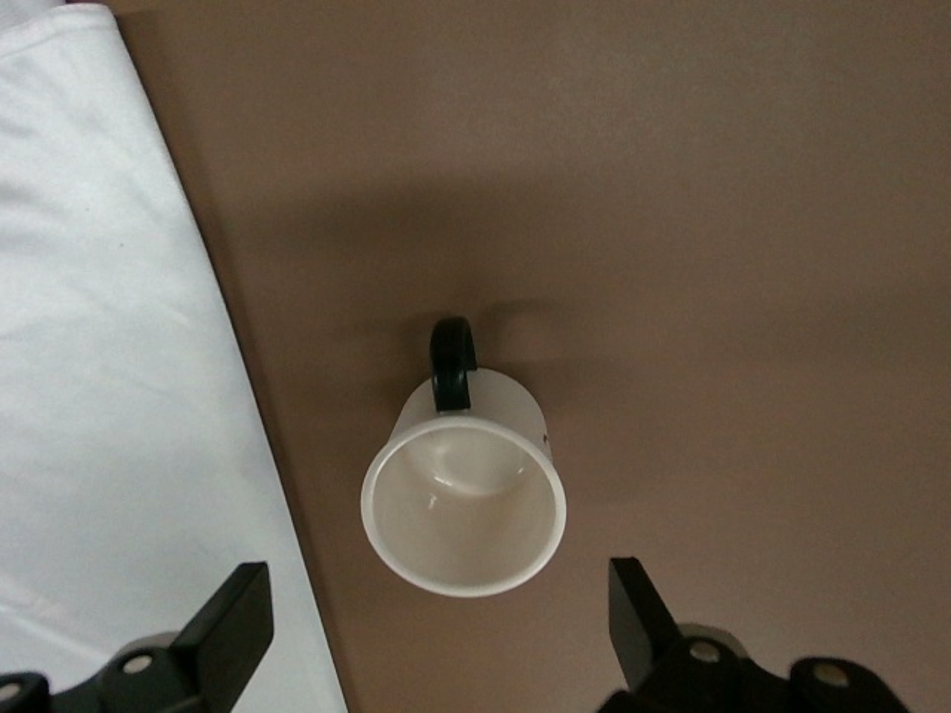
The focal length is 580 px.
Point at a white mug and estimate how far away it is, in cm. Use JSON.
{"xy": [464, 493], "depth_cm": 35.6}
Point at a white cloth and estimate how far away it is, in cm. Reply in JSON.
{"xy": [140, 486], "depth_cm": 36.8}
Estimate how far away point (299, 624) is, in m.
0.398
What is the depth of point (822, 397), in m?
0.330
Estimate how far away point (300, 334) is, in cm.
33.4
